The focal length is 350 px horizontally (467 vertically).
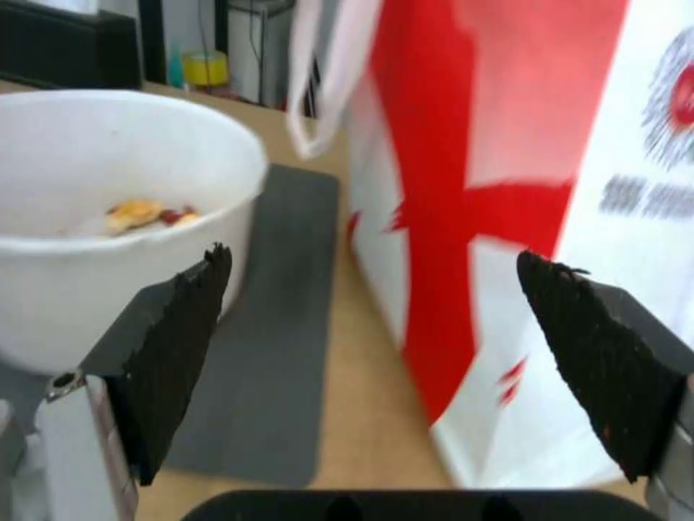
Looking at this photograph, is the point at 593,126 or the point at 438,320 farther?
the point at 438,320

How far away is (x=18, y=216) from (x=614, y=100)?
431mm

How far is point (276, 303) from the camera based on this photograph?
33.9 centimetres

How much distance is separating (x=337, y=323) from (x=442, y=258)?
0.468 feet

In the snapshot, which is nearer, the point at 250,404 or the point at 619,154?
the point at 619,154

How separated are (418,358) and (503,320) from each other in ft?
0.280

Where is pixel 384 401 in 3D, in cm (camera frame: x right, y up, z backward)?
(2.9, -8.5, -27.9)

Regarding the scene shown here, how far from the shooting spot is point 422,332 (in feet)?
0.813

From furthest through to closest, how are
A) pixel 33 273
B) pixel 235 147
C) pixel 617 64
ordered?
pixel 235 147, pixel 33 273, pixel 617 64

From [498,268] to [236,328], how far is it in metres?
0.221

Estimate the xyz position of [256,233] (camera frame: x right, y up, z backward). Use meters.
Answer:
(-0.109, 0.023, -0.415)

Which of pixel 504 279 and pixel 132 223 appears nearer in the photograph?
pixel 504 279

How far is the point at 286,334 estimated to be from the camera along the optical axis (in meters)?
0.313

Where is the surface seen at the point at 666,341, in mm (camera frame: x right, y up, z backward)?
(71, -14, -78)

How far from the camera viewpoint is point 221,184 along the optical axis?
36.5 cm

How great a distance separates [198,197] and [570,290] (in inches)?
14.39

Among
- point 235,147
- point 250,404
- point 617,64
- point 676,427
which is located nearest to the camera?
point 676,427

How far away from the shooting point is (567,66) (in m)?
0.143

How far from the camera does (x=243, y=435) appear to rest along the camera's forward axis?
0.790 feet

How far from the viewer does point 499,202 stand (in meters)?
0.174

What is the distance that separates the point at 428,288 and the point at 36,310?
0.235 meters

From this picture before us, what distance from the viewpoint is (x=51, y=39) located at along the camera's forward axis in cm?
55.3

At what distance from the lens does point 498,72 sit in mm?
160
